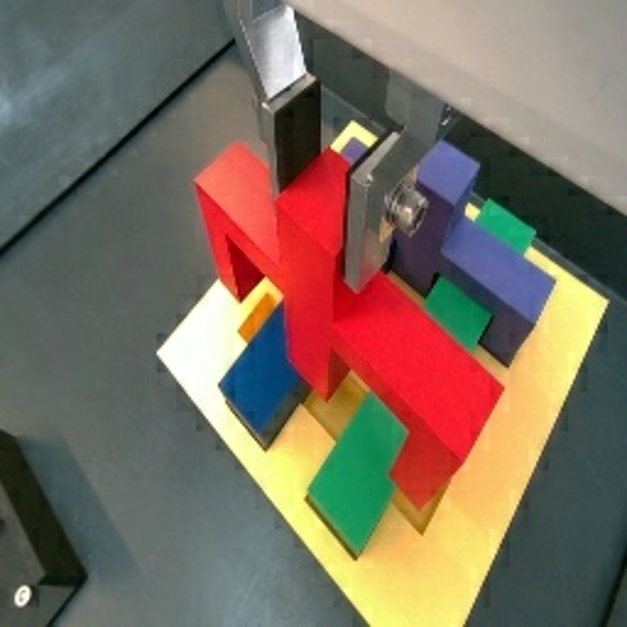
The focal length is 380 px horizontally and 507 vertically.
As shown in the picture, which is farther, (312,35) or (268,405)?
(312,35)

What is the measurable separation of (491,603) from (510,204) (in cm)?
25.6

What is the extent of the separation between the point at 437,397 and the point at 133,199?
0.364 m

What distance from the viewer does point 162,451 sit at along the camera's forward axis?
30.4 centimetres

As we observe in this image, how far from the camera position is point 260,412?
22.4 centimetres

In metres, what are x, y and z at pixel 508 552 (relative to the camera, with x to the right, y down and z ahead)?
(0.140, 0.125, 0.263)

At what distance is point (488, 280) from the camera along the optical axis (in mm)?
232

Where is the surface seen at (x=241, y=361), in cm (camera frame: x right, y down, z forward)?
(-4.0, 2.2, 23.6)

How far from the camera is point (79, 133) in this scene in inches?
16.18

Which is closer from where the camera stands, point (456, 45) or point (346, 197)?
point (456, 45)

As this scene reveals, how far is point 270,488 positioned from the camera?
0.774 feet

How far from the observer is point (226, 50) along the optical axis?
48.8cm

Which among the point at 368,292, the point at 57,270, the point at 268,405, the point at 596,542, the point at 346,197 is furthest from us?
the point at 57,270

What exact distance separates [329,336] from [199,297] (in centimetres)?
21.2

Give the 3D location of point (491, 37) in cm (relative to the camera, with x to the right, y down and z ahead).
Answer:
(3.0, -3.3, 6.1)

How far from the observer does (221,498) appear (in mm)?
288

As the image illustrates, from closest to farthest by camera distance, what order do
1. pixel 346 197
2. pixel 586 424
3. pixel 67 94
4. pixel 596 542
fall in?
pixel 346 197
pixel 596 542
pixel 586 424
pixel 67 94

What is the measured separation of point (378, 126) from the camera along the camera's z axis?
41.9 cm

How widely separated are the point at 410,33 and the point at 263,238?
120 millimetres

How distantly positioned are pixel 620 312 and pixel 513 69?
1.157ft

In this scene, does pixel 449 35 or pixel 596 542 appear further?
pixel 596 542

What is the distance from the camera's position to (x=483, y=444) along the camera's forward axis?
0.781ft

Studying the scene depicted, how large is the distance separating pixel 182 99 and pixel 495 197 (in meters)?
0.361
